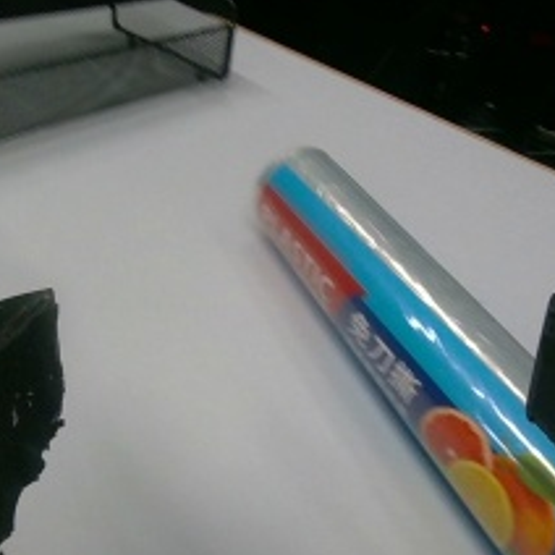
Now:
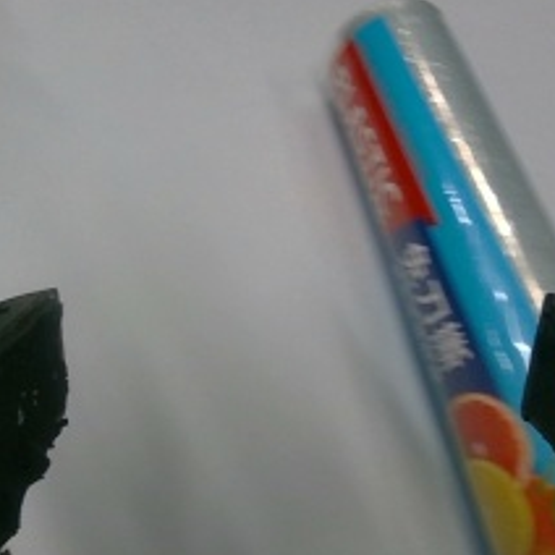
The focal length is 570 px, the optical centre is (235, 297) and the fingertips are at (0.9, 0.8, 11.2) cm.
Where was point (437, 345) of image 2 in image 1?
[395, 385]
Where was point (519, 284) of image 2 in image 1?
[443, 323]
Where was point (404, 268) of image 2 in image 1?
[352, 336]
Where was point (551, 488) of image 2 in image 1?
[512, 461]
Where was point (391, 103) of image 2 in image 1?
[309, 219]
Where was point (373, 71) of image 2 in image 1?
[289, 201]
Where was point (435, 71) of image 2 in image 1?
[334, 192]
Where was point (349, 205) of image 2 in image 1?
[298, 305]
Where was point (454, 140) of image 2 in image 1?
[362, 234]
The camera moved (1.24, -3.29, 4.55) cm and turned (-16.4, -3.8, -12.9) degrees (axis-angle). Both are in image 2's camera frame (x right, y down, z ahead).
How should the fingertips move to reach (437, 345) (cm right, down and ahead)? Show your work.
Same point in image 1: (395, 385)
Lens distortion: small
Corrected for the turn = (395, 385) rotated by (16.4, 3.8, 12.9) degrees = (429, 260)
Disparity in y = 260 - 345 = -85 px
Pixels from centre = 260 - 297 = -37 px
Depth = (focal length × move down - pixels from centre × move ahead) / disparity = (570 × (-3.29) - (-37) × 4.55) / (-85) = (-1875.3 - (-168.35)) / (-85) = -1706.95 / (-85) = 20.1 cm
Right of the camera = (x - centre x) × depth / focal length = (437 - 235) × 20.1 / 570 = 7.1 cm
Down from the camera = (y - centre y) × depth / focal length = (345 - 297) × 20.1 / 570 = 1.7 cm
Offset = (right, down, depth) - fingertips = (7.1, 1.7, 20.1) - (0.9, 0.8, 11.2) = (6.2, 0.9, 8.9) cm
Between the fingers? no
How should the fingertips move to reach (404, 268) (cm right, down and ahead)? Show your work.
Same point in image 1: (352, 336)
Lens distortion: small
Corrected for the turn = (352, 336) rotated by (16.4, 3.8, 12.9) degrees = (401, 202)
Disparity in y = 202 - 268 = -66 px
Pixels from centre = 202 - 297 = -95 px
Depth = (focal length × move down - pixels from centre × move ahead) / disparity = (570 × (-3.29) - (-95) × 4.55) / (-66) = (-1875.3 - (-432.25)) / (-66) = -1443.05 / (-66) = 21.9 cm
Right of the camera = (x - centre x) × depth / focal length = (404 - 235) × 21.9 / 570 = 6.5 cm
Down from the camera = (y - centre y) × depth / focal length = (268 - 297) × 21.9 / 570 = -1.1 cm
Offset = (right, down, depth) - fingertips = (6.5, -1.1, 21.9) - (0.9, 0.8, 11.2) = (5.6, -1.9, 10.7) cm
Between the fingers? no
